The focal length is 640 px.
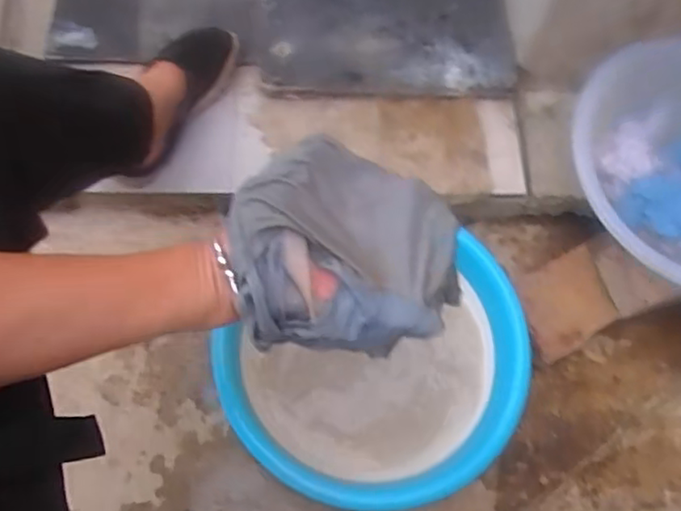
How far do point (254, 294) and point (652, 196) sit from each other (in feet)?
1.699

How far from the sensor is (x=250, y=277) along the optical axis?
0.435m

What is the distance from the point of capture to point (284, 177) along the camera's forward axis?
0.457 metres

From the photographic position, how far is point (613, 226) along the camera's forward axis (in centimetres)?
70.0

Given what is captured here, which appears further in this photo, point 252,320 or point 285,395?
point 285,395

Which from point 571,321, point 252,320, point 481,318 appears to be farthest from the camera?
point 571,321

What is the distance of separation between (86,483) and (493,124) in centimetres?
65.9

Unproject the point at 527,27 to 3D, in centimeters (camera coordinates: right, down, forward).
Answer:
(24.2, -29.6, 82.2)

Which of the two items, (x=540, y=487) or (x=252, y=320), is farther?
(x=540, y=487)

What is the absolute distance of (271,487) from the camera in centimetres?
75.2

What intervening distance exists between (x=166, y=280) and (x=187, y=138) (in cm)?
43.3

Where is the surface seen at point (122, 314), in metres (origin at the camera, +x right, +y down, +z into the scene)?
(-0.139, 0.038, 0.408)

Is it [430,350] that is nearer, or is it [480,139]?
[430,350]

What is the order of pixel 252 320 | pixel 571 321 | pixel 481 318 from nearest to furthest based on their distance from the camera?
pixel 252 320 → pixel 481 318 → pixel 571 321

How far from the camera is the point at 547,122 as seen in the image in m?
0.844

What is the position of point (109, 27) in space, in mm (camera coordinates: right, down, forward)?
(-339, -333, 941)

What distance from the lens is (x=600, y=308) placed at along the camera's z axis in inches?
31.61

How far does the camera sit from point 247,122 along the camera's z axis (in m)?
0.830

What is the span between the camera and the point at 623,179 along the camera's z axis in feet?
2.440

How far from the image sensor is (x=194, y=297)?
433 millimetres

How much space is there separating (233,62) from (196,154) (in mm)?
145

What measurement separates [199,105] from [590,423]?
647 mm

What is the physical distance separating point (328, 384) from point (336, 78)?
397 millimetres
